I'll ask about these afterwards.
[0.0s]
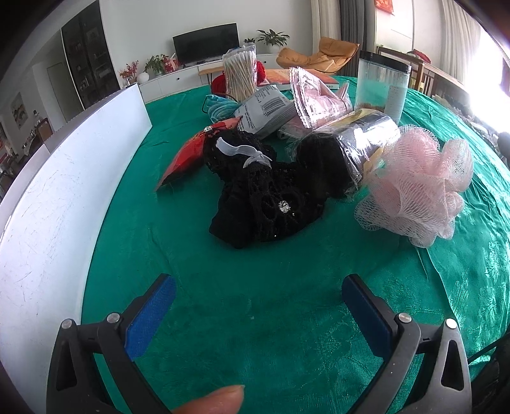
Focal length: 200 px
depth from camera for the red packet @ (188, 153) 18.3 cm
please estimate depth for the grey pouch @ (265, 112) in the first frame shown 20.0 cm
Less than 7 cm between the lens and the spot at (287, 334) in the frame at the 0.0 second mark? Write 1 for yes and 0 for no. 0
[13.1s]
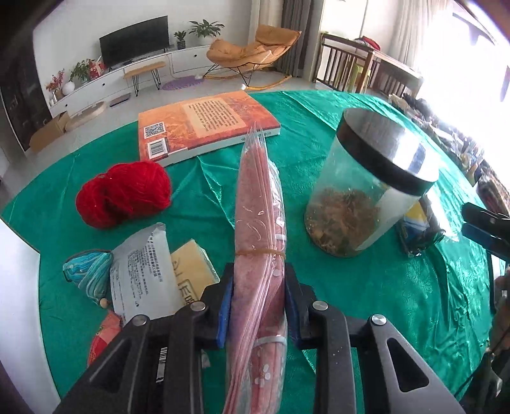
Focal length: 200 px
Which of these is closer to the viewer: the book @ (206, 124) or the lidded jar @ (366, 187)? the lidded jar
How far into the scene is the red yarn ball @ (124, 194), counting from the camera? 14.8 cm
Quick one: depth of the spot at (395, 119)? 42.4 cm
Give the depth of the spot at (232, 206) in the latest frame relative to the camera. 20.6 cm
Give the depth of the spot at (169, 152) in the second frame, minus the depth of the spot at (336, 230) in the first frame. 8.1 cm
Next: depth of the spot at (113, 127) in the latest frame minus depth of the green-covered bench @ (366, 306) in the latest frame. 110.8 cm
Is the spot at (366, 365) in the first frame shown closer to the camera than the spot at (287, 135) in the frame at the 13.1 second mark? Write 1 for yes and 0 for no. 1
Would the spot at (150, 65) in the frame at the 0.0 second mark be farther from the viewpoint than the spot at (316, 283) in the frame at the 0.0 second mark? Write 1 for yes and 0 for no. 1
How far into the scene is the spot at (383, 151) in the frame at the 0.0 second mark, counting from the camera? 12.1 cm
